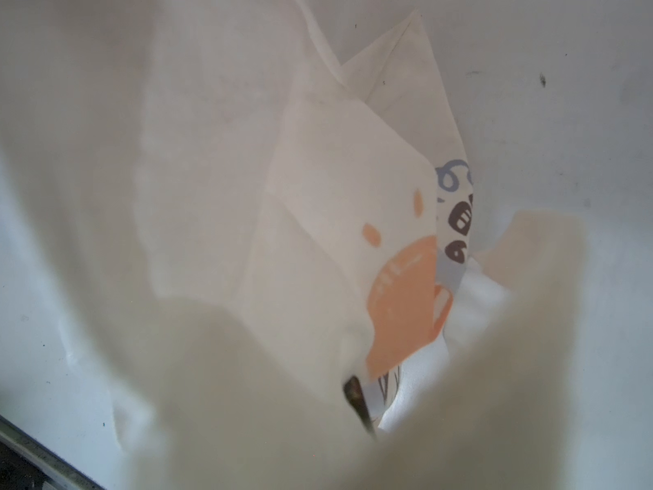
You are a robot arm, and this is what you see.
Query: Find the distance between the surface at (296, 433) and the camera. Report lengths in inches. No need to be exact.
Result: 8 inches.
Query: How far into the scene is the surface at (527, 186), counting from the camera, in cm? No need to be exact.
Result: 21 centimetres.
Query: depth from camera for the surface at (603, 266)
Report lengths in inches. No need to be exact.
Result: 8 inches.
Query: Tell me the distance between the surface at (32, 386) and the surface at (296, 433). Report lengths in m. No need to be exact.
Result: 0.38 metres.
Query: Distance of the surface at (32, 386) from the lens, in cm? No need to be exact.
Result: 35 centimetres.
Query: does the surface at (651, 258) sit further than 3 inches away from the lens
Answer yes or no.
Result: Yes.
